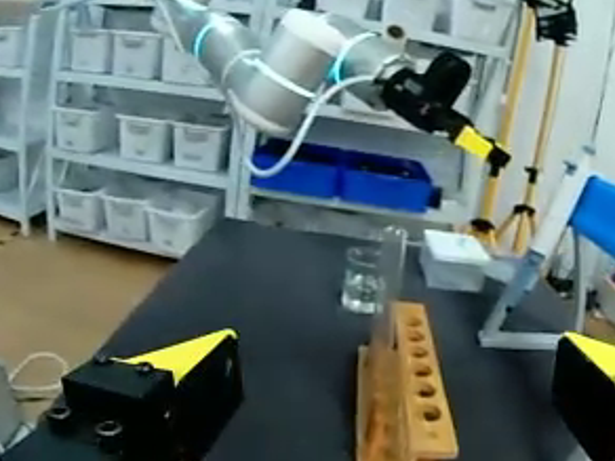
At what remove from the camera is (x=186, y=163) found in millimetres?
2197

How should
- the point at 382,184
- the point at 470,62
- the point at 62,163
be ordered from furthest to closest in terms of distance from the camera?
the point at 62,163 > the point at 382,184 > the point at 470,62

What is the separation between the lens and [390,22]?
1.862m

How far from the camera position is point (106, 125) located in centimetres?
227.7

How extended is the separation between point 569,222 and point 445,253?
284 millimetres

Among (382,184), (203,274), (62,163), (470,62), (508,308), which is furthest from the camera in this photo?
(62,163)

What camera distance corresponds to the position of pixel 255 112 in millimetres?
598

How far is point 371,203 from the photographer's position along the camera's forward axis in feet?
6.646

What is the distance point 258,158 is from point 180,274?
54.51 inches

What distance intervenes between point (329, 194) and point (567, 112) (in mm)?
1580

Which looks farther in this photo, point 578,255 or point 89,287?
point 89,287

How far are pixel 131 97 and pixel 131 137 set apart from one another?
0.547 m

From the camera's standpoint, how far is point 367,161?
7.865 feet

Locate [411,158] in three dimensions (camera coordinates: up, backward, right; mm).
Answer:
(420, -2532, 608)

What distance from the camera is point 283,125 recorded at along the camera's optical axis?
2.000 ft

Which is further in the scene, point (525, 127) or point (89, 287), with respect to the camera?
point (525, 127)

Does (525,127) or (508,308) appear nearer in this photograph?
(508,308)

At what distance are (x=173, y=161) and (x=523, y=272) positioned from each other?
6.757 feet

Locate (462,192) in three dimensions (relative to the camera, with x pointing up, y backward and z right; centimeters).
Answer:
(21.1, -241.1, 87.5)

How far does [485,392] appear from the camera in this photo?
47.6 centimetres

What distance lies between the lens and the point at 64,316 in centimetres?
173.9

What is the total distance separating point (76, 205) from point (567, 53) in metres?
2.994

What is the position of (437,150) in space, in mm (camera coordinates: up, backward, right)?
(470, -2502, 756)
